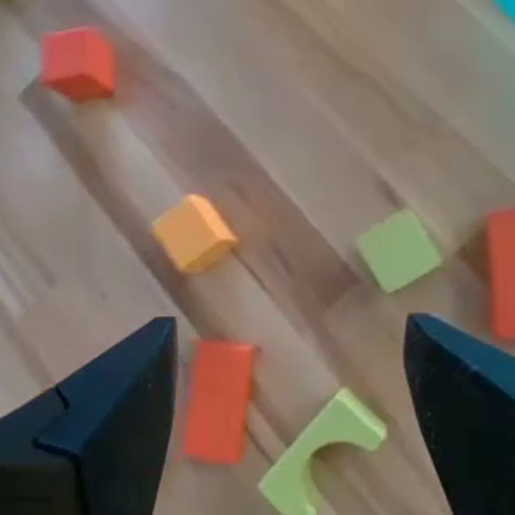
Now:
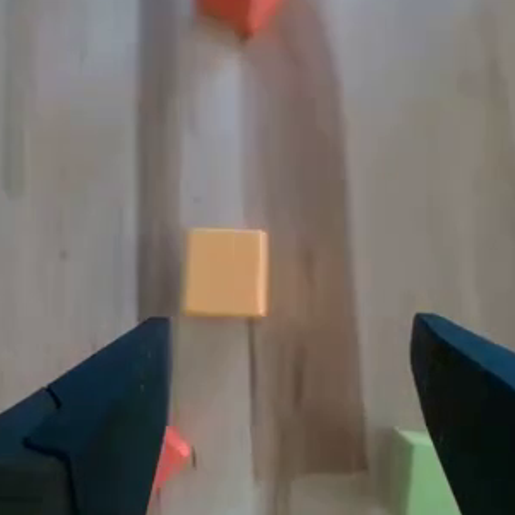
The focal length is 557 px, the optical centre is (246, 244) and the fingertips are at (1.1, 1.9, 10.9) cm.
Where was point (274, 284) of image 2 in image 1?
[229, 217]
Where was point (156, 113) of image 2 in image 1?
[94, 175]
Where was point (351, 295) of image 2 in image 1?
[278, 189]
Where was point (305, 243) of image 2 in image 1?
[230, 181]
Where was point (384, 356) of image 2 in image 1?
[323, 210]
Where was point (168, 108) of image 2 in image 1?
[98, 168]
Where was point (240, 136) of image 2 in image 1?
[148, 150]
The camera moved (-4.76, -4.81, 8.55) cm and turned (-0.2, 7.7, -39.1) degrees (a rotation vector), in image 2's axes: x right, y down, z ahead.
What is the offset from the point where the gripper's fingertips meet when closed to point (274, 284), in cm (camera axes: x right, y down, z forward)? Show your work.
Same point in image 1: (229, 217)
Lens distortion: small
Without the rotation = (229, 217) rotated by (0.2, -7.7, 39.1) degrees = (181, 185)
Disparity in y = 185 - 284 = -99 px
Pixels from centre = 185 - 244 = -59 px
Depth = (focal length × move down - pixels from centre × move ahead) / disparity = (557 × (-4.81) - (-59) × 8.55) / (-99) = (-2679.17 - (-504.45)) / (-99) = -2174.72 / (-99) = 22.0 cm
Right of the camera = (x - centre x) × depth / focal length = (274 - 246) × 22.0 / 557 = 1.1 cm
Down from the camera = (y - centre y) × depth / focal length = (284 - 244) × 22.0 / 557 = 1.6 cm
Offset = (right, down, depth) - fingertips = (1.1, 1.6, 22.0) - (1.1, 1.9, 10.9) = (0.0, -0.3, 11.1) cm
If I closed now, would that point be between the fingertips? no
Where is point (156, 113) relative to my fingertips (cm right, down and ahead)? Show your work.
Same point in image 1: (94, 175)
Lens distortion: small
Without the rotation = (94, 175) rotated by (0.2, -7.7, 39.1) degrees = (99, 62)
Disparity in x = 99 - 156 = -57 px
Pixels from centre = 99 - 246 = -147 px
Depth = (focal length × move right - pixels from centre × move ahead) / disparity = (557 × (-4.76) - (-147) × 8.55) / (-57) = (-2651.32 - (-1256.85)) / (-57) = -1394.47 / (-57) = 24.5 cm
Right of the camera = (x - centre x) × depth / focal length = (156 - 246) × 24.5 / 557 = -4.0 cm
Down from the camera = (y - centre y) × depth / focal length = (113 - 244) × 24.5 / 557 = -5.8 cm
Offset = (right, down, depth) - fingertips = (-4.0, -5.8, 24.5) - (1.1, 1.9, 10.9) = (-5.1, -7.7, 13.6) cm
If I closed now, would that point be between the fingertips? no
